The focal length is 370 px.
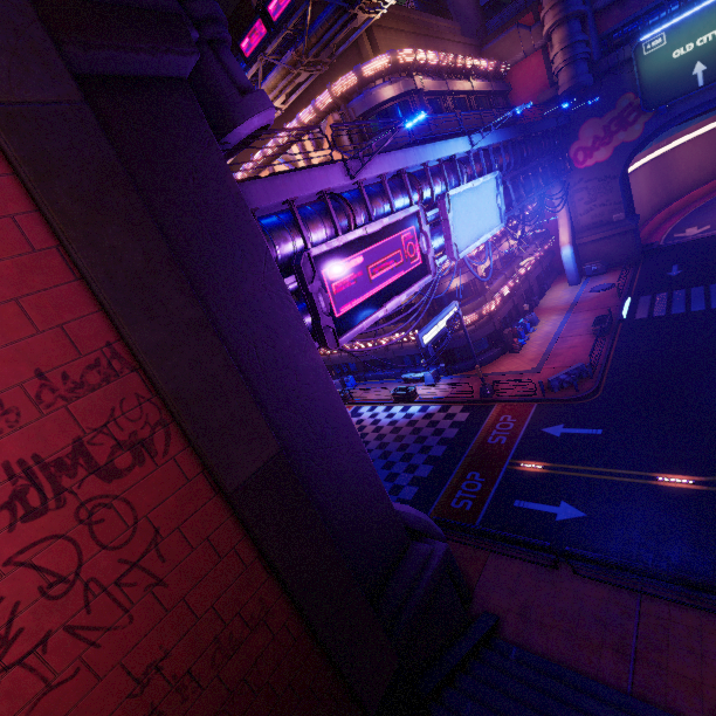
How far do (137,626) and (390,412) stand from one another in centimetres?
2582

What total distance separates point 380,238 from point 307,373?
6.44 m

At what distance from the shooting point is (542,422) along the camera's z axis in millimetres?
21500

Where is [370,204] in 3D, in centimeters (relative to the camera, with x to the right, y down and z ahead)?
(46, -571, 1388)

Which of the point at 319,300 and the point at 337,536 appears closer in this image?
the point at 337,536

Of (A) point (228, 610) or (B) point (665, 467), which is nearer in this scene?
(A) point (228, 610)

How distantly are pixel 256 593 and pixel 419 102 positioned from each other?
30.3 m

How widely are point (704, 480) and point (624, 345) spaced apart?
42.9 feet

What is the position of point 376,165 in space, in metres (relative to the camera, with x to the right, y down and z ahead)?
(0.68, -7.12, 13.83)

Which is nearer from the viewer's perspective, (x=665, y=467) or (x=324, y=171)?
(x=324, y=171)

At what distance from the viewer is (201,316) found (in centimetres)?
636

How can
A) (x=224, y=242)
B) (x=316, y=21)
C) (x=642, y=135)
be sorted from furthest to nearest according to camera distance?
(x=642, y=135)
(x=316, y=21)
(x=224, y=242)

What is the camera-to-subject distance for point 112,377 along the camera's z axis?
5.65 metres

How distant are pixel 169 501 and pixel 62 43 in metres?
7.58

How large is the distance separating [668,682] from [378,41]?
35370 mm

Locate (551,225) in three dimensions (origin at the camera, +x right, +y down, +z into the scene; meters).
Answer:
(22.47, -15.39, 43.07)

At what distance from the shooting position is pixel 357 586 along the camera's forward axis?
820 cm

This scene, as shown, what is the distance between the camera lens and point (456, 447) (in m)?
22.8

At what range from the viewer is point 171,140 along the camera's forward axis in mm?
7473

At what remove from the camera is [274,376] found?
28.2 feet

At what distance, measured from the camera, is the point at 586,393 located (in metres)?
21.9

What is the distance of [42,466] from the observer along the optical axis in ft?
16.4

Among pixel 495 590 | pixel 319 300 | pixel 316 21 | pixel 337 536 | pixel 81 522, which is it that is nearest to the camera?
pixel 81 522
